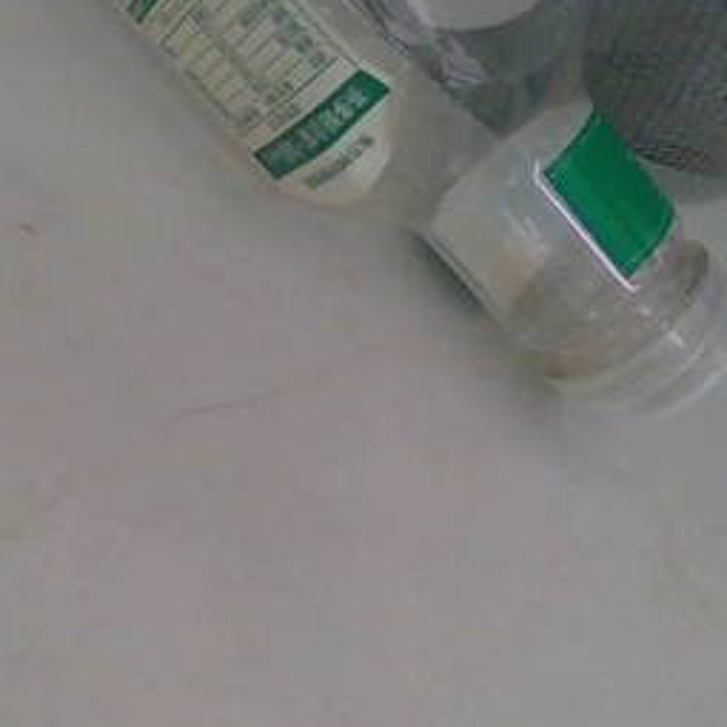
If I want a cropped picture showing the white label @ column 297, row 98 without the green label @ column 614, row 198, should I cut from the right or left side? right
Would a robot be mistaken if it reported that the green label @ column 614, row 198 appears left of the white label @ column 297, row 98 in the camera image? yes
